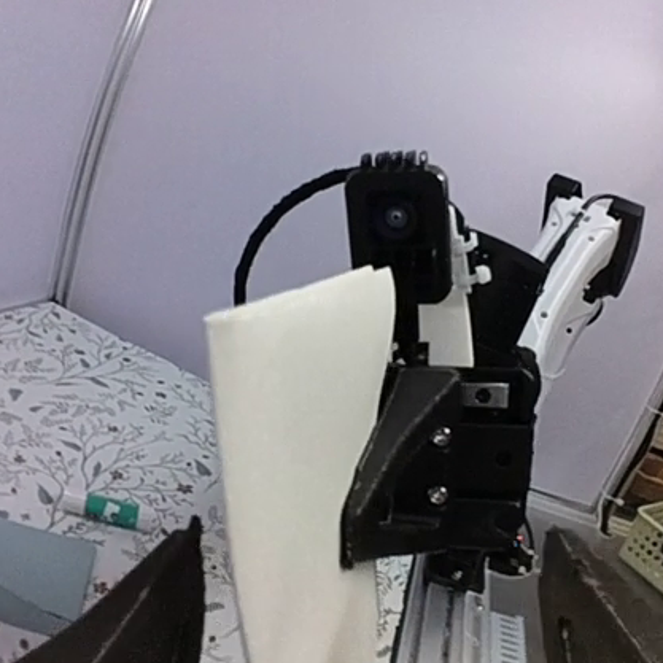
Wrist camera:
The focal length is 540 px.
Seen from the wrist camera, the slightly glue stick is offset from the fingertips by two hundred twenty-eight millimetres left.
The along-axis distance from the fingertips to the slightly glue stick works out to two hundred thirty-eight millimetres.
